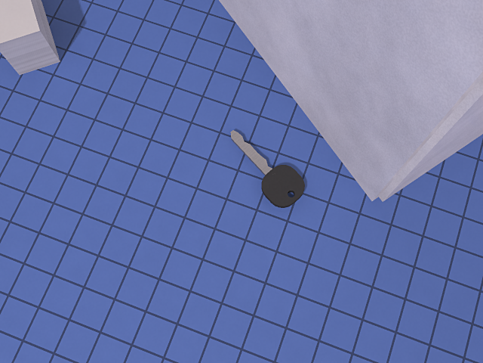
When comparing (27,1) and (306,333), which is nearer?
(306,333)

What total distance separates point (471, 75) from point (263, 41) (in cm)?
16.3

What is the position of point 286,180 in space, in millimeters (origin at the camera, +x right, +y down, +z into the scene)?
(25, -1, 298)

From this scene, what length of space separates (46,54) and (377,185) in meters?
0.202

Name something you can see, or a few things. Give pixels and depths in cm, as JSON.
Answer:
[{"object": "key", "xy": [274, 177], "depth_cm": 29.9}]

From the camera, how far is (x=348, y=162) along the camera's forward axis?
11.66 inches

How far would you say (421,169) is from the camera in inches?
10.67

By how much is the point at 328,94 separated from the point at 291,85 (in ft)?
0.145

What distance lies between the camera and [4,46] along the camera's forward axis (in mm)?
295

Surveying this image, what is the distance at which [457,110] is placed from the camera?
18.8 centimetres

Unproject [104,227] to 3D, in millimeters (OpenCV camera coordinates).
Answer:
(-75, 25, 295)

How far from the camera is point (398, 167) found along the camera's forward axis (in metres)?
0.244

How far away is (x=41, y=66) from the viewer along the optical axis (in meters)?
0.323

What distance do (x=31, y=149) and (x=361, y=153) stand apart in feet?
0.607

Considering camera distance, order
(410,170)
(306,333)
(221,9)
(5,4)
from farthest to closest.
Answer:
(221,9)
(5,4)
(306,333)
(410,170)

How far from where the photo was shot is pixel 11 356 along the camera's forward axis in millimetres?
276

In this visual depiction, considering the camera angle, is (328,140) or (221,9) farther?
(221,9)

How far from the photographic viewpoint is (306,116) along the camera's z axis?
0.313 meters
